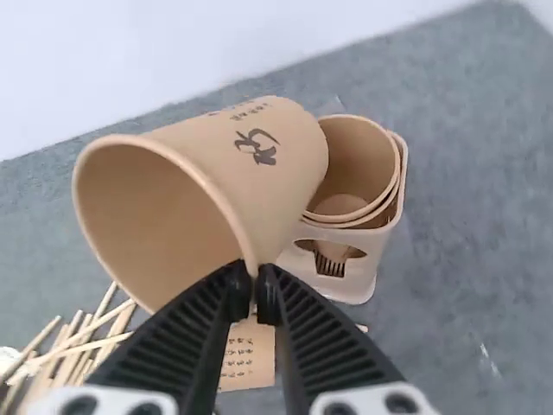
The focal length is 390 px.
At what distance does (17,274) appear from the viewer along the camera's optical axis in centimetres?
43.4

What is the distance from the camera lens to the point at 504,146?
40.8 centimetres

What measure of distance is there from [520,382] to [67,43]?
1.719 ft

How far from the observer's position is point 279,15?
459 millimetres

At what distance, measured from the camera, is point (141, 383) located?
8.0cm

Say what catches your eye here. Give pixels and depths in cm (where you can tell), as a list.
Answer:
- paper cup [198, 186]
- basket [346, 290]: 34.3 cm

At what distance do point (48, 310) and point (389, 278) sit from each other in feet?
1.124

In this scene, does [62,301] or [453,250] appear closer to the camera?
[453,250]

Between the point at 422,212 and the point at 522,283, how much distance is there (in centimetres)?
10.3

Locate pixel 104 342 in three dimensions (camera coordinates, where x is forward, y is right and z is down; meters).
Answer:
(0.377, -0.160, 0.133)

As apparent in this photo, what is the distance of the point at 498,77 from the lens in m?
0.455

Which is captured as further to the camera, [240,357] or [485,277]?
[485,277]

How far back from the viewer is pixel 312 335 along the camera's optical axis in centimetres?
9.5

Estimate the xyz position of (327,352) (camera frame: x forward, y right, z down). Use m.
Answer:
(0.090, 0.012, 0.034)

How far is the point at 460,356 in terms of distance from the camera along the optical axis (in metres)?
0.319

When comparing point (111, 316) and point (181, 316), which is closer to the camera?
point (181, 316)

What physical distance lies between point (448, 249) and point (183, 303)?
0.321 meters

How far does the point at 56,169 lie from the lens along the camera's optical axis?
502 mm
